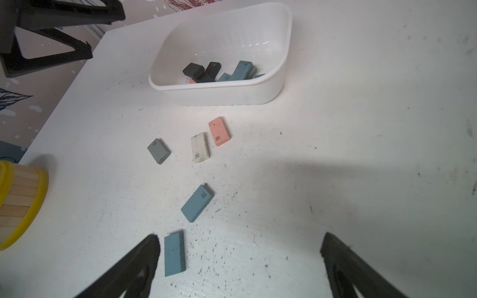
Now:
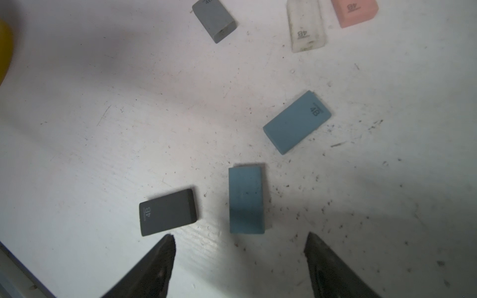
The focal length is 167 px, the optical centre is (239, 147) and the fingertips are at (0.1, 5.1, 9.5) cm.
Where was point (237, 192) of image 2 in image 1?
[168, 251]
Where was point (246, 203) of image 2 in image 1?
[172, 256]
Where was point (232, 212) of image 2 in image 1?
[166, 264]
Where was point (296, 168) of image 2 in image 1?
[200, 228]
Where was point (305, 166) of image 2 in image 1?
[204, 226]
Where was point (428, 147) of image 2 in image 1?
[257, 202]
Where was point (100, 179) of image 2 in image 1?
[97, 262]
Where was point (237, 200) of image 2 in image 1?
[168, 255]
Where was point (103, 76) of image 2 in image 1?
[101, 194]
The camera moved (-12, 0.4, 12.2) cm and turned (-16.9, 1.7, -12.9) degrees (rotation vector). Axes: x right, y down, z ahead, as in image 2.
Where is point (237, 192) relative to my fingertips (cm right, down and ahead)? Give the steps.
In image 1: (168, 251)
Lens distortion: small
Without the rotation = (168, 251) rotated by (16.9, -1.7, 12.9) degrees = (156, 177)
Disparity in x = 156 - 237 = -81 px
Pixels from centre = 156 - 239 = -83 px
Depth = (focal length × move right - pixels from centre × move ahead) / disparity = (167 × (-12) - (-83) × 12.2) / (-81) = (-2004 - (-1012.6)) / (-81) = -991.4 / (-81) = 12.2 cm
Right of the camera ≈ -0.1 cm
Down from the camera ≈ 3.1 cm
From the fingertips = (right, down, depth) - fingertips = (-0.1, 3.1, 12.2) - (0.1, 5.1, 9.5) = (-0.2, -2.0, 2.7) cm
Between the fingers? no
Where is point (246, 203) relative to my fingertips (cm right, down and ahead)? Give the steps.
In image 1: (172, 256)
Lens distortion: small
Without the rotation = (172, 256) rotated by (16.9, -1.7, 12.9) degrees = (159, 181)
Disparity in x = 159 - 246 = -87 px
Pixels from centre = 159 - 239 = -80 px
Depth = (focal length × move right - pixels from centre × move ahead) / disparity = (167 × (-12) - (-80) × 12.2) / (-87) = (-2004 - (-976)) / (-87) = -1028 / (-87) = 11.8 cm
Right of the camera ≈ 0.5 cm
Down from the camera ≈ 3.7 cm
From the fingertips = (right, down, depth) - fingertips = (0.5, 3.7, 11.8) - (0.1, 5.1, 9.5) = (0.4, -1.4, 2.3) cm
Between the fingers? no
